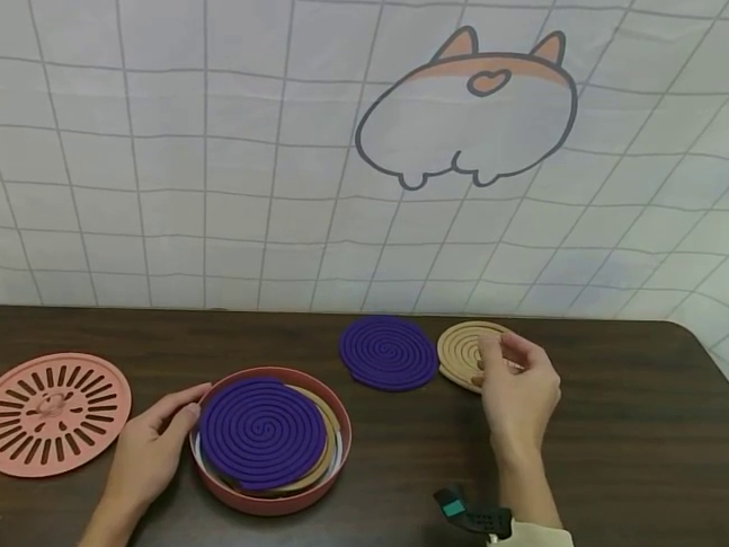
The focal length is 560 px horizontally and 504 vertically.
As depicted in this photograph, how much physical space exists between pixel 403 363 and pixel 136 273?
1.135ft

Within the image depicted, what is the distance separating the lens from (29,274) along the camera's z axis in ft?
2.092

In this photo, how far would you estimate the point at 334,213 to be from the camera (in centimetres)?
61.2

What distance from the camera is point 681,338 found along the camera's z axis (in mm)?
830

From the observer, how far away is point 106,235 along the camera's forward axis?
599 millimetres

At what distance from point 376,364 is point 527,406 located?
200 mm

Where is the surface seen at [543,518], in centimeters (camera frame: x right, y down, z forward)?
(14.5, 22.3, 48.5)

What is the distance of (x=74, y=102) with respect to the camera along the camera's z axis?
1.557ft

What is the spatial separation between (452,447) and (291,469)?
0.659 ft

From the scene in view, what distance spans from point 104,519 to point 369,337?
376 mm

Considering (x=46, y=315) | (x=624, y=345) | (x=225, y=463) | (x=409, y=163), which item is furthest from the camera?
(x=624, y=345)

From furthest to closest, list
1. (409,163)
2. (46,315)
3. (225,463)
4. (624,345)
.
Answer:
(624,345), (46,315), (409,163), (225,463)

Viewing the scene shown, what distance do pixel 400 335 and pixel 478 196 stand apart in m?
0.216

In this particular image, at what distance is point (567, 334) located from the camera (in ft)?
2.675

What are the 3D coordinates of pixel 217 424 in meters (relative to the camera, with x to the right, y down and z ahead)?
(-0.141, 0.162, 0.526)

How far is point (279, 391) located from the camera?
0.571 meters

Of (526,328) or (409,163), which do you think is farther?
(526,328)

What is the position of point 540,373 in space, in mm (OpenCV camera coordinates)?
(163, 104, 556)

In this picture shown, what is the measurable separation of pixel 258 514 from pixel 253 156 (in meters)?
0.384

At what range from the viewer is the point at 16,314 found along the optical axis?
2.160 ft

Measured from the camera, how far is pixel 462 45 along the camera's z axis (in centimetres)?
48.7

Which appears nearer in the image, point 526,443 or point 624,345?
point 526,443

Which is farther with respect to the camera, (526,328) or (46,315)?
(526,328)
